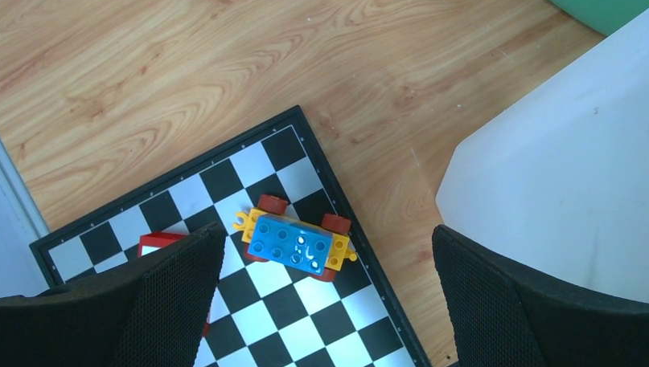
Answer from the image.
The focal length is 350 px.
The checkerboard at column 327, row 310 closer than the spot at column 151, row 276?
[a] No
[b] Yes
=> [a]
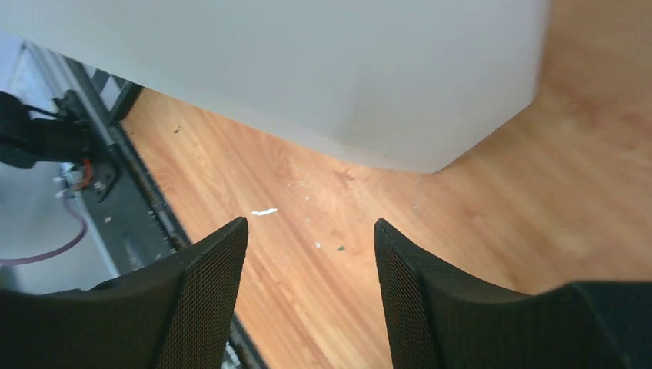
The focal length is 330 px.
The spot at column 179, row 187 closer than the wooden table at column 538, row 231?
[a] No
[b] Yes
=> [a]
